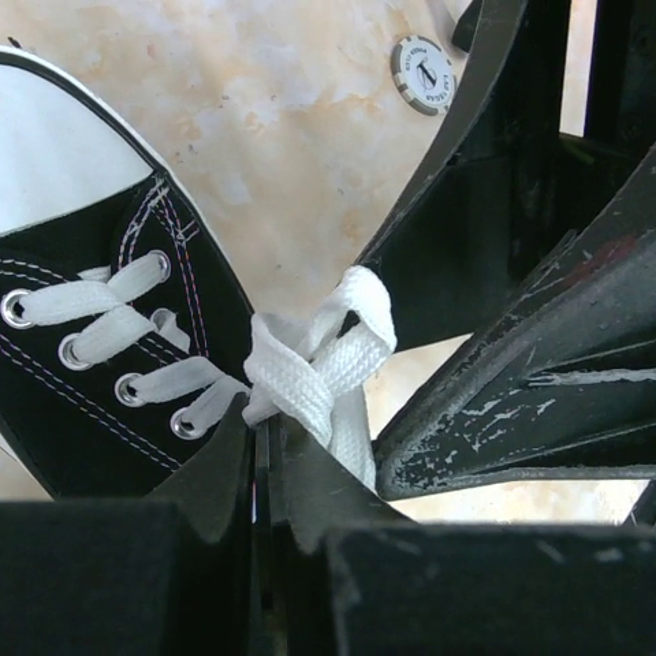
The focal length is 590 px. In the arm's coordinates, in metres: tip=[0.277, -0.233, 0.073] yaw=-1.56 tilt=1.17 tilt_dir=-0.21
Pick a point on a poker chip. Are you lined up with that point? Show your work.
Poker chip: pixel (422, 69)
Going straight down, the gripper lands at: (265, 404)
Offset right in the picture ≈ 0.112 m
Offset up in the picture ≈ 0.173 m
Picture right, in the arm's axes = (cos(yaw), sin(yaw)) = (cos(-1.56), sin(-1.56)) = (0.011, -1.000)
Picture up, in the arm's axes = (-sin(yaw), cos(yaw)) = (1.000, 0.011)
Move = offset right × picture right + offset up × picture up = 0.112 × (0.011, -1.000) + 0.173 × (1.000, 0.011) = (0.174, -0.110) m
Goal = tip + move = (0.277, -0.233) + (0.174, -0.110) = (0.451, -0.343) m
Length of the move = √(0.174² + (-0.110)²) = 0.206 m
Lined up (within 0.02 m)? 0.206 ≥ 0.02, so no
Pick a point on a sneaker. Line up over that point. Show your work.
Sneaker: pixel (73, 306)
Going straight down, the gripper lands at: (265, 404)
Offset right in the picture ≈ -0.047 m
Offset up in the picture ≈ 0.022 m
Picture right, in the arm's axes = (cos(yaw), sin(yaw)) = (cos(-1.56), sin(-1.56)) = (0.011, -1.000)
Picture up, in the arm's axes = (-sin(yaw), cos(yaw)) = (1.000, 0.011)
Move = offset right × picture right + offset up × picture up = -0.047 × (0.011, -1.000) + 0.022 × (1.000, 0.011) = (0.021, 0.047) m
Goal = tip + move = (0.277, -0.233) + (0.021, 0.047) = (0.298, -0.186) m
Length of the move = √(0.021² + 0.047²) = 0.051 m
Lined up already (within 0.02 m)? 0.051 ≥ 0.02, so no
